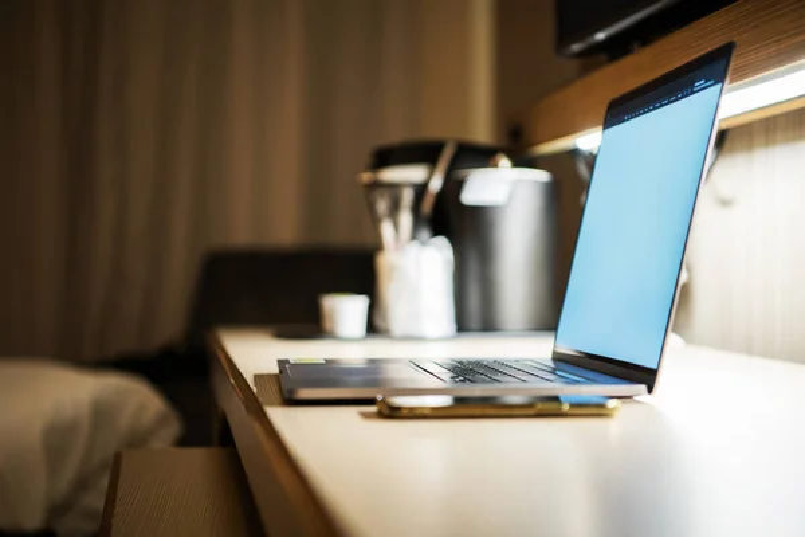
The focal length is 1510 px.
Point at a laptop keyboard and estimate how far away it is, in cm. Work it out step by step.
Position in the image: (497, 371)
Edges: (413, 363), (585, 379)
Size in the image = √((585 - 413)² + (379 - 363)²) = 173 px
Physical size ≈ 10.8 cm
Depth = focal length × physical size / size in the image = 1510 × 10.8 / 173 = 94.3 cm
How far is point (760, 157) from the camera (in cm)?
118.8
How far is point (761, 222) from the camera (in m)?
1.188
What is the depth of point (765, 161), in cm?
118.0
